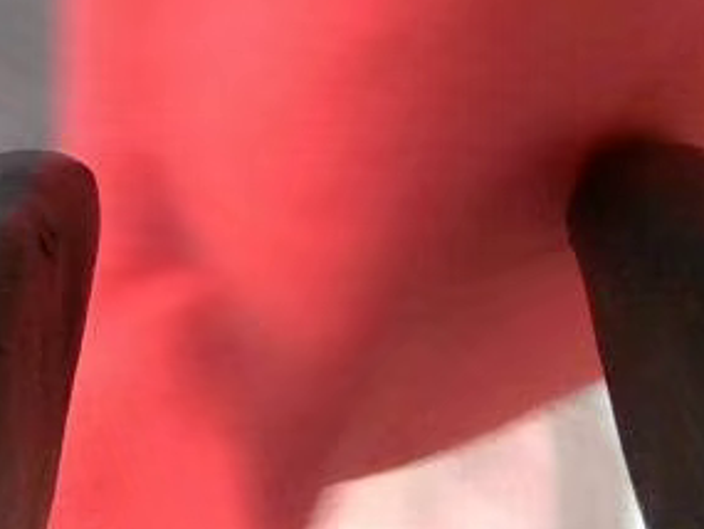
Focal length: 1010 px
depth of the point at (571, 198) ... 9 centimeters.
the point at (569, 174) distance from lens ... 9 centimeters.
est. distance the point at (569, 174) to the point at (342, 75) ... 3 centimeters.
sensor-to-point at (621, 75) distance ... 9 centimeters.
depth at the point at (342, 75) ... 8 centimeters.
depth to the point at (678, 28) ... 8 centimeters.
the point at (416, 11) depth ... 7 centimeters.
